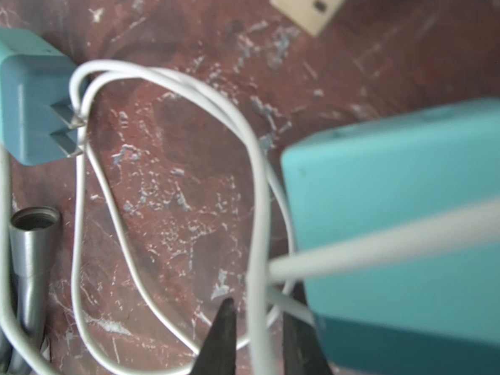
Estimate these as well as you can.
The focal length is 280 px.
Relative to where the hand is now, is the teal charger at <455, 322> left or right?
right
